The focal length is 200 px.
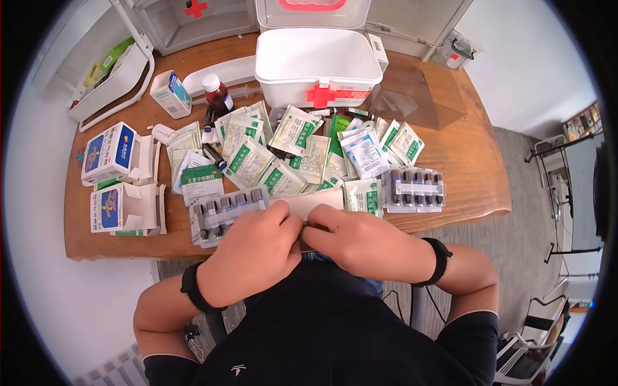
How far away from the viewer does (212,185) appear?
325 millimetres

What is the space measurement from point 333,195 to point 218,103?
26.9cm

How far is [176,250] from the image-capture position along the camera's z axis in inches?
12.04

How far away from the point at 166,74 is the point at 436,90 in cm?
63.5

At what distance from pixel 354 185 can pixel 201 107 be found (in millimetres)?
365

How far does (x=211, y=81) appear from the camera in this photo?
0.261 meters

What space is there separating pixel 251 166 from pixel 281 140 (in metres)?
0.065

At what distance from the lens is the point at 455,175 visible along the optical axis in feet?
1.221

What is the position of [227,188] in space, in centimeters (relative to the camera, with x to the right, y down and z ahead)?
(-14.5, -0.7, 33.6)

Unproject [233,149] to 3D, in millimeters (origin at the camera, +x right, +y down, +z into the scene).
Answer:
(-131, -75, 325)

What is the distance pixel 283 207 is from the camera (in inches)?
8.85

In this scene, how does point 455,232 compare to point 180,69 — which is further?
point 455,232

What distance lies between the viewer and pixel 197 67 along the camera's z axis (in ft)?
1.250

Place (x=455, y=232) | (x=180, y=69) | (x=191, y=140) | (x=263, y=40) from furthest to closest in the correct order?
(x=455, y=232) → (x=180, y=69) → (x=191, y=140) → (x=263, y=40)

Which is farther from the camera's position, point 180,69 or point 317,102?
point 180,69

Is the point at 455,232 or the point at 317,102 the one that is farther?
the point at 455,232

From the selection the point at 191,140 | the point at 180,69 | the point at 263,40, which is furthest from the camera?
the point at 180,69

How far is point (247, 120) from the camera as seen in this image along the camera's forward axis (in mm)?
313

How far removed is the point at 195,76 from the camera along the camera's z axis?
359 millimetres

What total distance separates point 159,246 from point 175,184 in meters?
0.133

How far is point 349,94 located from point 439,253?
0.936ft

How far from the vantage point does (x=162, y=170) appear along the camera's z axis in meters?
0.330

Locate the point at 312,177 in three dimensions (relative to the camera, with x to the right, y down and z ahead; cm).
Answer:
(0.7, -2.4, 31.7)
